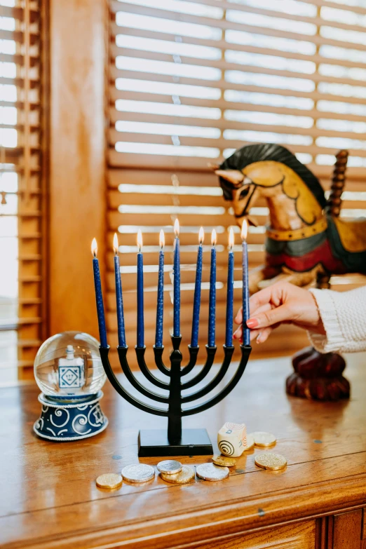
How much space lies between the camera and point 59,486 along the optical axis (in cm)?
80

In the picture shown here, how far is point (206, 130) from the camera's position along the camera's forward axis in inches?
62.2

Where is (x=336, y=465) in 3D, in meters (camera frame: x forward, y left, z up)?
(0.89, -0.26, -0.33)

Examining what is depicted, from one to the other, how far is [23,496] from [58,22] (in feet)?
3.79

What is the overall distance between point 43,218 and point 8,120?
0.88 ft

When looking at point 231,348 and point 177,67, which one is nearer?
point 231,348

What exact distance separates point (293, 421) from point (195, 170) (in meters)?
0.82

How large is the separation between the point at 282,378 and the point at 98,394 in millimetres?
581

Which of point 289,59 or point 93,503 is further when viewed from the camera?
point 289,59

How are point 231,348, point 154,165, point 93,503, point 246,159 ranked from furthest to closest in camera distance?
point 154,165 → point 246,159 → point 231,348 → point 93,503

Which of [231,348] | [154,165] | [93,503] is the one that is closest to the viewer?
[93,503]

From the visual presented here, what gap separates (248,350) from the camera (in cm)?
90

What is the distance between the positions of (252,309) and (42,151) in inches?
28.8

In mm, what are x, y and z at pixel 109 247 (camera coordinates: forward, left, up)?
(1489, 210, 76)

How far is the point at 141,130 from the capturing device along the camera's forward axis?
1.52 meters

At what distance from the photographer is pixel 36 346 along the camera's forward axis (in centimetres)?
144

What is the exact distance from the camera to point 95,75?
142 centimetres

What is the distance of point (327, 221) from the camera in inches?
50.7

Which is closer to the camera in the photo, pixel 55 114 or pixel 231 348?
pixel 231 348

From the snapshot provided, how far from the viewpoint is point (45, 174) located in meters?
1.41

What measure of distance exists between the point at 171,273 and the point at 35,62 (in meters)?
0.69

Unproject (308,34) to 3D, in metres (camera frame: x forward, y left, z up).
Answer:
(1.67, -0.40, 0.77)

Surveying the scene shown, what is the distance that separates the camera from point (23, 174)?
1393 mm
